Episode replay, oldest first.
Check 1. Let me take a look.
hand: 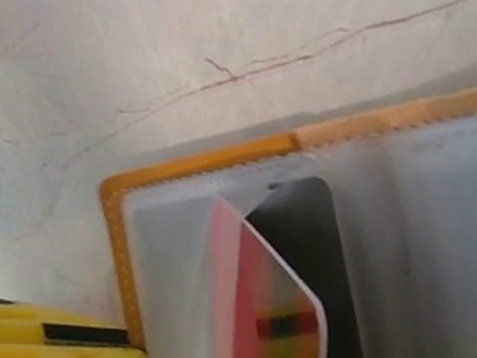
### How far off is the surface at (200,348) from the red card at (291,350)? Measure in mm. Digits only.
56

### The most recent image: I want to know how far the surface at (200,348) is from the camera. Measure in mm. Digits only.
135

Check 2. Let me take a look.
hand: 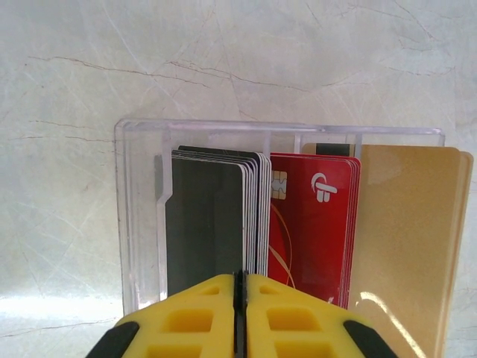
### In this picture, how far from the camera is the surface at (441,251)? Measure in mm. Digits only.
114

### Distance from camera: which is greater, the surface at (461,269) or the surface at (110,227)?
surface at (461,269)

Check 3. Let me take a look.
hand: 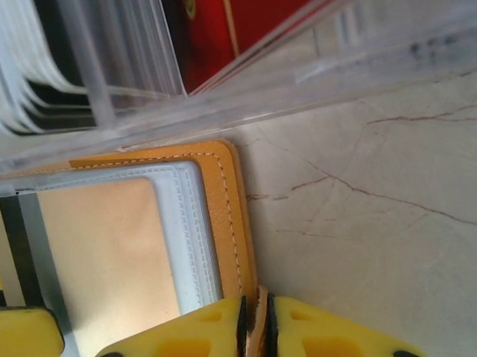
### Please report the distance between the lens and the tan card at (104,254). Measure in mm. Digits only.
106

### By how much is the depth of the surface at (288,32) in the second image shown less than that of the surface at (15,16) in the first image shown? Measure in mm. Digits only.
26

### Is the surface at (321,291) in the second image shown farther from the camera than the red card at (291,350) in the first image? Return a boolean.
true

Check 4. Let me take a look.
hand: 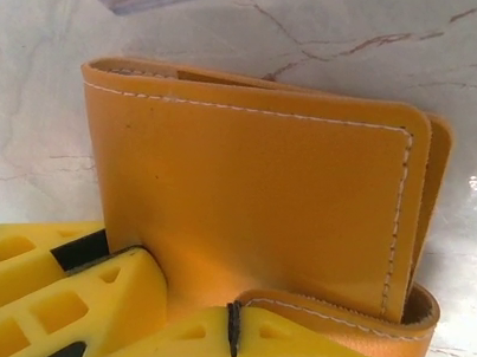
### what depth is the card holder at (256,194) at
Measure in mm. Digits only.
92

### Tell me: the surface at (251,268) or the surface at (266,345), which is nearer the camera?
surface at (266,345)

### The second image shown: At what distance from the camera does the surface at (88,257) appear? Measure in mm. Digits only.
135

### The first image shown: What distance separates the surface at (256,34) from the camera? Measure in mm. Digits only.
111

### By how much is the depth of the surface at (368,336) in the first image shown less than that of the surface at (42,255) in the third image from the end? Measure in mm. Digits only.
26

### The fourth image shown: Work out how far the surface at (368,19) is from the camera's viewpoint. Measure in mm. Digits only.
84

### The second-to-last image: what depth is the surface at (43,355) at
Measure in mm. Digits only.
98

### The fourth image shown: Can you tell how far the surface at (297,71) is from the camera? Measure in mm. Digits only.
94

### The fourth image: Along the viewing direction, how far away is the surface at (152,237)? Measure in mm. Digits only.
113

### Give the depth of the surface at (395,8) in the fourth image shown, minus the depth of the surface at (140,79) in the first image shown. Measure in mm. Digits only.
-57

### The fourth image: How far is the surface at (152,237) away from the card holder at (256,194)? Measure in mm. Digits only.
34

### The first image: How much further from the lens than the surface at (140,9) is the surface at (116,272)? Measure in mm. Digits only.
22

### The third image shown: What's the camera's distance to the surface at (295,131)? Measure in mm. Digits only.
81

